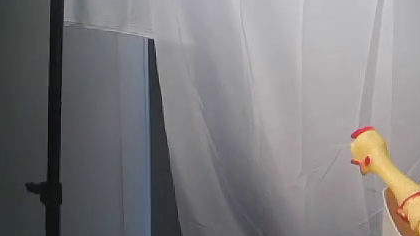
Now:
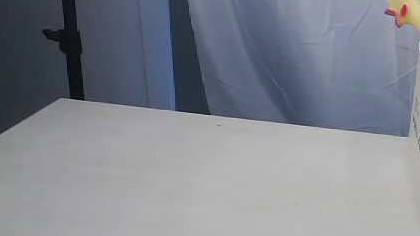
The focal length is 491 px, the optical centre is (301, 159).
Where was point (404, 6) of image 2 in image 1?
[367, 157]
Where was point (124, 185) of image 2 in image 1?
out of view
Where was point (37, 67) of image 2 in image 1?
[15, 215]
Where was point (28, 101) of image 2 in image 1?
out of view
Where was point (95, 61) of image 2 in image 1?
[74, 207]
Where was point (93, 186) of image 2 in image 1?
out of view
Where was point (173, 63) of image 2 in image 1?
[152, 207]
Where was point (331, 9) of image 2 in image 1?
[302, 157]
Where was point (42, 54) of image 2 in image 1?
[21, 202]
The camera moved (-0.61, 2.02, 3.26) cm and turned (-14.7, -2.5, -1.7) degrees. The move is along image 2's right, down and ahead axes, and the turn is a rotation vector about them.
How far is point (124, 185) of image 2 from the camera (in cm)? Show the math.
In image 1: out of view, so can't triangulate
Estimated depth ≈ 53.1 cm
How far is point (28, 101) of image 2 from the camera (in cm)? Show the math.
In image 1: out of view, so can't triangulate
Estimated depth ≈ 118.5 cm
